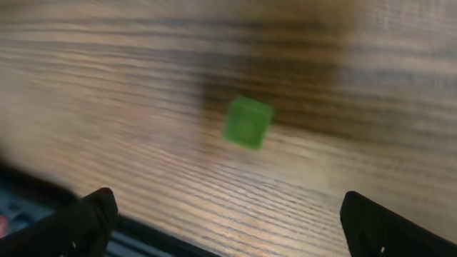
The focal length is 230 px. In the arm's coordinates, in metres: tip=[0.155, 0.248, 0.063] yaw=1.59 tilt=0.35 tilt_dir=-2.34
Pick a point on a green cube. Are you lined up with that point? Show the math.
Green cube: at (248, 123)
Going straight down, the gripper lands at: (256, 146)
Gap right in the image ≈ -0.003 m
Gap up in the image ≈ 0.023 m
Image right, in the arm's axes = (cos(yaw), sin(yaw)) = (cos(1.59), sin(1.59)) = (-0.019, 1.000)
Image up, in the arm's axes = (-sin(yaw), cos(yaw)) = (-1.000, -0.019)
Move = gap right × image right + gap up × image up = -0.003 × (-0.019, 1.000) + 0.023 × (-1.000, -0.019) = (-0.023, -0.003) m
Goal = tip + move = (0.155, 0.248) + (-0.023, -0.003) = (0.132, 0.245) m
Distance to move = √((-0.023)² + (-0.003)²) = 0.023 m
Lined up (within 0.02 m)? 0.023 ≥ 0.02, so no
